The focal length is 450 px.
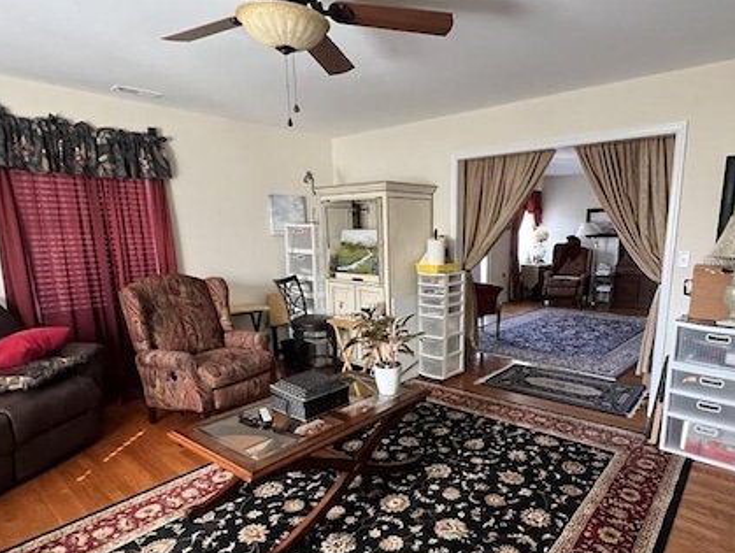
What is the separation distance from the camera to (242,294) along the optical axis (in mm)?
4801

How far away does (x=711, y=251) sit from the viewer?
8.28ft

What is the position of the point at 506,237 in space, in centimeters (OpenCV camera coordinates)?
(249, -66, 769)

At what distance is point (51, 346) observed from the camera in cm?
318

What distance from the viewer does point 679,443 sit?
2.47 m

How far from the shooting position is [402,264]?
4.21 meters

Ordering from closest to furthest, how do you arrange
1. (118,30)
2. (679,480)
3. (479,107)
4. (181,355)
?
(679,480) → (118,30) → (181,355) → (479,107)

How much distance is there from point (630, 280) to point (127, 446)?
715cm

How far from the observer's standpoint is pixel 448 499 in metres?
2.18

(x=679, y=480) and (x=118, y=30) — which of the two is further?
(x=118, y=30)

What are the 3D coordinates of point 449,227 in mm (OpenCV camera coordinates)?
(828, -458, 4292)

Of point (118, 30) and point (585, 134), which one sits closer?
point (118, 30)

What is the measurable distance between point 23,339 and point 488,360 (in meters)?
3.74

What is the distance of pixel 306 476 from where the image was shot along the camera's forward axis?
2.52 metres

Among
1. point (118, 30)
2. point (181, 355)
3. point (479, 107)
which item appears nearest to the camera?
point (118, 30)

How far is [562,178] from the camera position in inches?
313

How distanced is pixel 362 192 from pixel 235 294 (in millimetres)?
1677

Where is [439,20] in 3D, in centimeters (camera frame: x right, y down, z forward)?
(29, -96, 178)

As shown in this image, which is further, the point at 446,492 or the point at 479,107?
the point at 479,107

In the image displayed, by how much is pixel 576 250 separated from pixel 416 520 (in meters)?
6.34

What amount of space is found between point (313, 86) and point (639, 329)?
16.5ft

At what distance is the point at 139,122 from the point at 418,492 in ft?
12.0

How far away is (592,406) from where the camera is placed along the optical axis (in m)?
3.21
